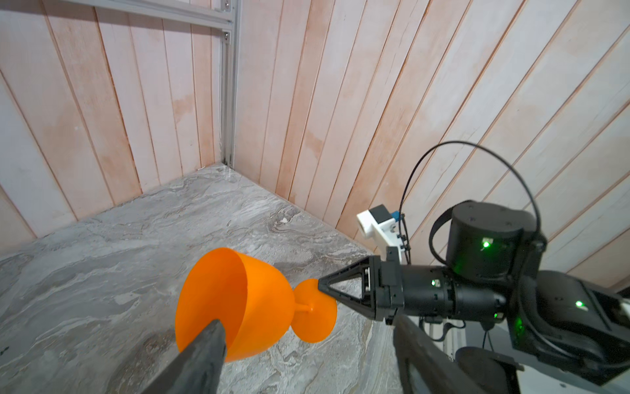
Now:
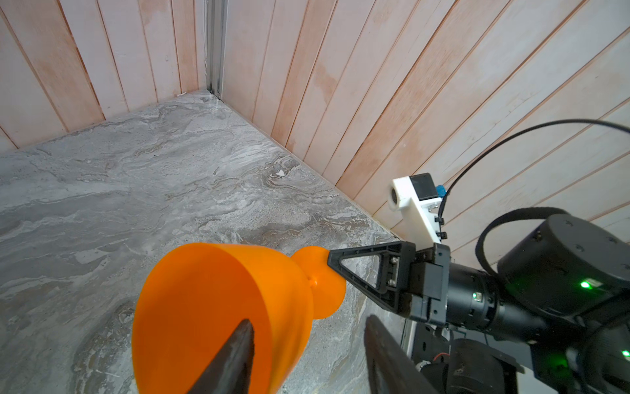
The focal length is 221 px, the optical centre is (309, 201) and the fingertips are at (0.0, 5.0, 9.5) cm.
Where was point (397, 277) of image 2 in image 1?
[370, 283]
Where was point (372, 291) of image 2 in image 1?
[355, 300]
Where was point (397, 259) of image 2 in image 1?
[368, 270]
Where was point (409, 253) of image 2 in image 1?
[376, 263]
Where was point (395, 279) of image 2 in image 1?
[369, 285]
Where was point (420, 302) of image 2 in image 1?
[382, 291]
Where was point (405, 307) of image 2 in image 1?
[376, 302]
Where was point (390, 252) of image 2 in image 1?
[362, 266]
